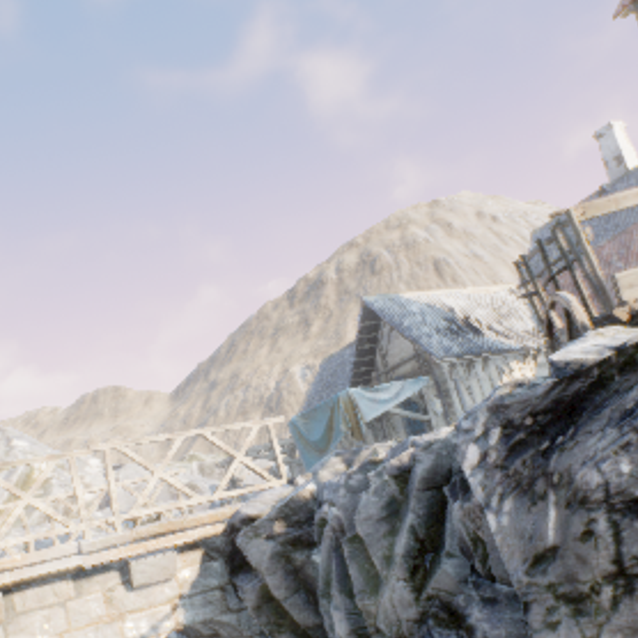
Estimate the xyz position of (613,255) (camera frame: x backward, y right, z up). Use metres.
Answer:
(-25.30, 9.63, 1.89)

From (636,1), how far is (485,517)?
17.8 m

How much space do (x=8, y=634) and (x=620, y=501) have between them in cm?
718

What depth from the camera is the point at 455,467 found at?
6.66 metres

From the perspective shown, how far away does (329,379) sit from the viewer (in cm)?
3069

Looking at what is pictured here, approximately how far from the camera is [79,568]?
8692 mm

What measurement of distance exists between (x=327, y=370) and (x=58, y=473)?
12269 mm

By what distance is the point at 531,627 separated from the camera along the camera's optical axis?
5097 mm

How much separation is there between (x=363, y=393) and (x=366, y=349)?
173 inches

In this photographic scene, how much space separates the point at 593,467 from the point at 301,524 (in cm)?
469

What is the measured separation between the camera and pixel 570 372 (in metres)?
5.42

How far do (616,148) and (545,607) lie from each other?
99.4 feet

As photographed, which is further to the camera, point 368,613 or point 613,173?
point 613,173

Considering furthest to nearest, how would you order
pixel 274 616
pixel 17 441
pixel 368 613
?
1. pixel 17 441
2. pixel 274 616
3. pixel 368 613

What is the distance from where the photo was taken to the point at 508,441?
5612 millimetres

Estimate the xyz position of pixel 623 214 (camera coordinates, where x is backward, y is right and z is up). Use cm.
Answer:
(-3010, 1172, 382)

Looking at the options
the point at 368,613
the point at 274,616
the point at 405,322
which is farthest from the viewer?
the point at 405,322

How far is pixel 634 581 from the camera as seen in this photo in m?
4.48

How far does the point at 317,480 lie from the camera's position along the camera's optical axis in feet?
28.9

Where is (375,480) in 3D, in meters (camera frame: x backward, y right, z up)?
(-7.16, 0.54, -1.63)

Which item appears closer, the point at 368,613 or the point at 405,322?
the point at 368,613

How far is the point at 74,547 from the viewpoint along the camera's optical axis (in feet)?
28.6
